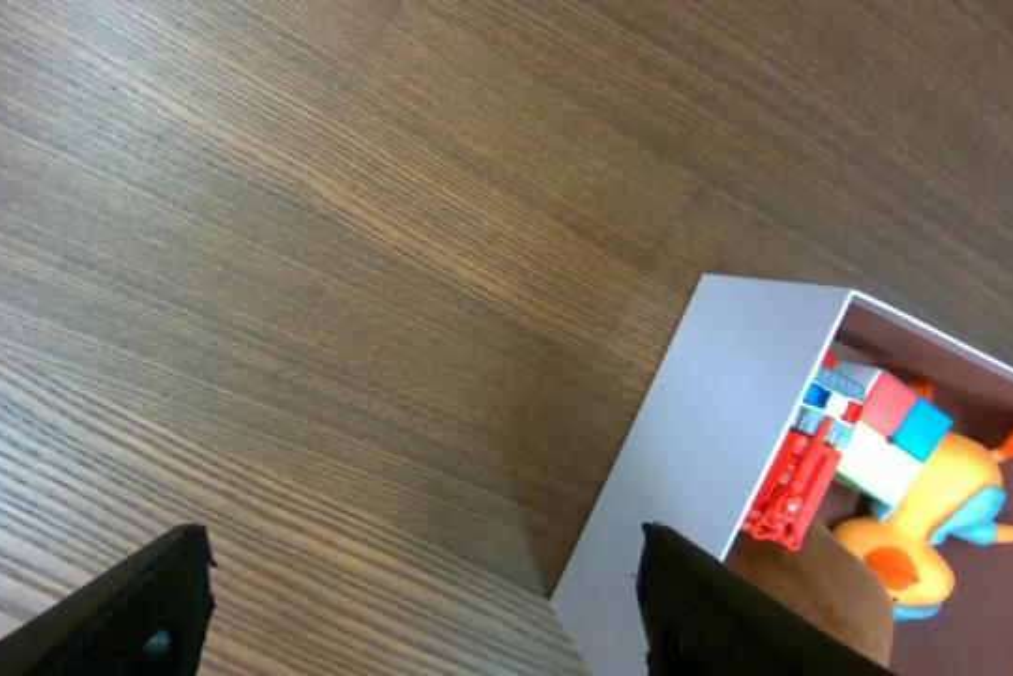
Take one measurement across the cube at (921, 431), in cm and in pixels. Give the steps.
Real size: about 2.3 cm
Edges: (908, 451), (936, 409)
Size in the image = sqrt((936 - 908)^2 + (451 - 409)^2) = 50 px
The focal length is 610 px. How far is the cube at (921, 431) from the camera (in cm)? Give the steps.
Depth = focal length * real size / size in the image = 610 * 2.3 / 50 = 28.1 cm
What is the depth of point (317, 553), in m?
0.30
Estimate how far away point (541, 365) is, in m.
0.30
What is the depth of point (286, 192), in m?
0.27
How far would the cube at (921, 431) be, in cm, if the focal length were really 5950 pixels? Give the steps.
Depth = focal length * real size / size in the image = 5950 * 2.3 / 50 = 273.7 cm
